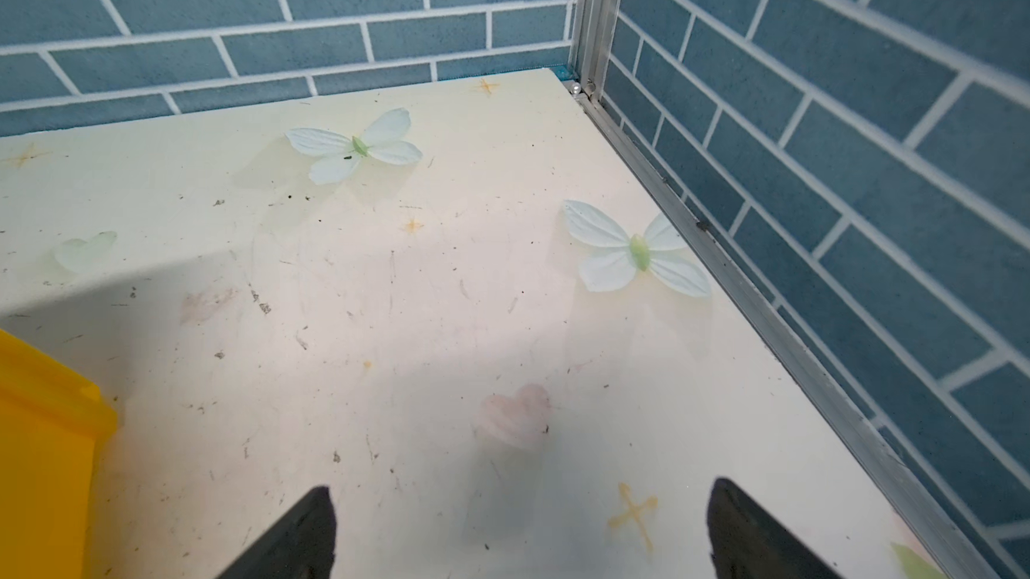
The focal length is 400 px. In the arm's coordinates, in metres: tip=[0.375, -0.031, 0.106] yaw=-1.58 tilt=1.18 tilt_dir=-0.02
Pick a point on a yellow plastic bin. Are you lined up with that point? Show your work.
Yellow plastic bin: at (53, 407)
Where the gripper would land, going straight down: (501, 554)
Error right in the image: about -0.179 m
Error up in the image: about 0.041 m
Image right, in the arm's axes = (cos(yaw), sin(yaw)) = (cos(-1.58), sin(-1.58)) = (-0.009, -1.000)
Image up, in the arm's axes = (-sin(yaw), cos(yaw)) = (1.000, -0.009)
Move = error right * image right + error up * image up = -0.179 * (-0.009, -1.000) + 0.041 * (1.000, -0.009) = (0.043, 0.179) m
New position = tip + move = (0.375, -0.031) + (0.043, 0.179) = (0.418, 0.148) m
Distance to move = sqrt(0.043^2 + 0.179^2) = 0.184 m
Lined up (within 0.02 m)? 0.184 >= 0.02, so no
